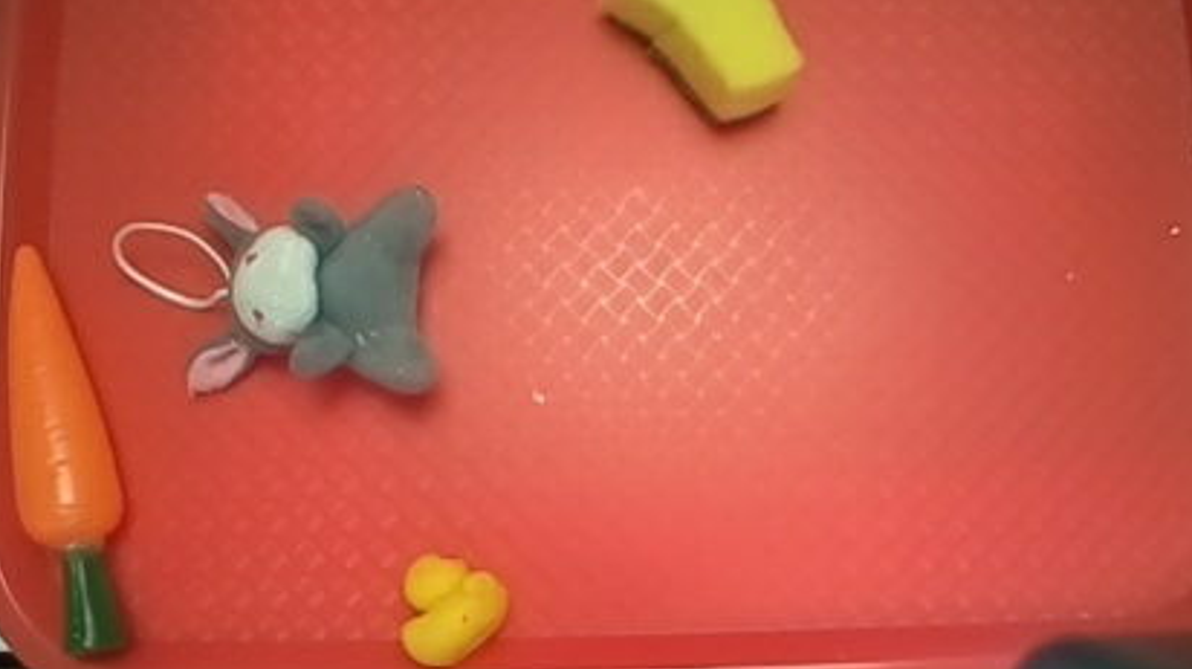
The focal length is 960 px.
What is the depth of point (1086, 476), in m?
0.294
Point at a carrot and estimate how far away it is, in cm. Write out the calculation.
Position in the image: (56, 432)
Edge pixels: (39, 257), (89, 656)
Apparent size = √((89 − 39)² + (656 − 257)²) = 402 px
True size ≈ 12.1 cm
Distance = focal length × true size ÷ apparent size = 960 × 12.1 ÷ 402 = 28.9 cm
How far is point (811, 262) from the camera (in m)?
0.297
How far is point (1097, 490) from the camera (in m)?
0.294
